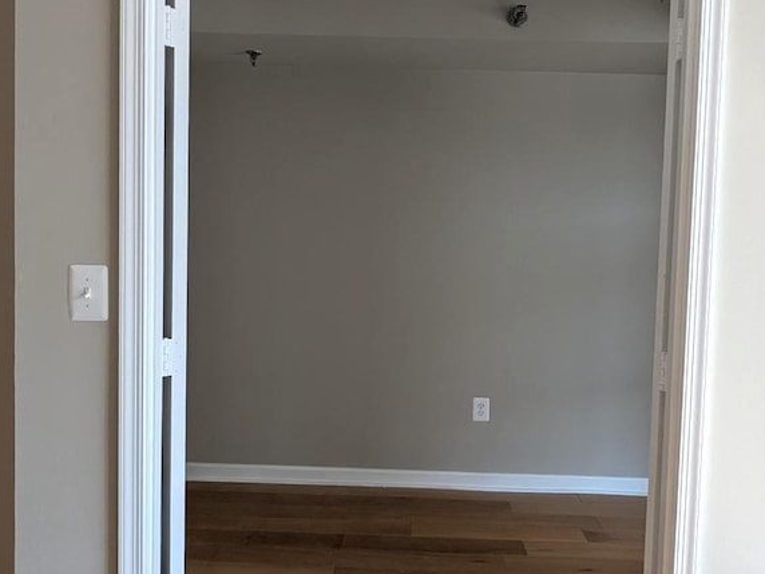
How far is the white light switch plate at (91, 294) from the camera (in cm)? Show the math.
Endpoints: (88, 264), (88, 323)
Real span ≈ 13.8 cm
Span in the image = 323 - 264 = 59 px
Focal length ≈ 840 px
Distance = focal length · real span / span in the image = 840 · 13.8 / 59 = 196.5 cm
